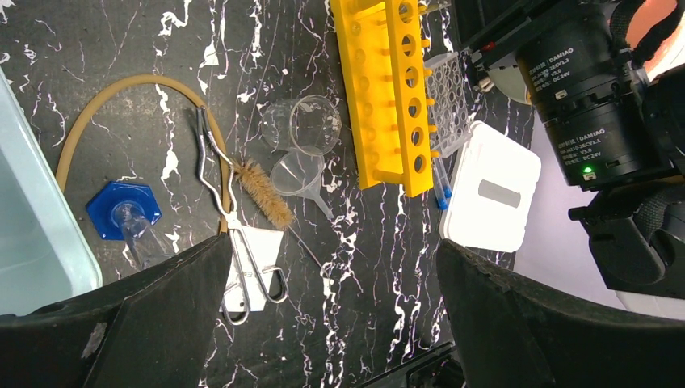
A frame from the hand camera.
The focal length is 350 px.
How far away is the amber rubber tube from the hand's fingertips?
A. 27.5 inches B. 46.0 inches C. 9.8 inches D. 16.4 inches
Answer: C. 9.8 inches
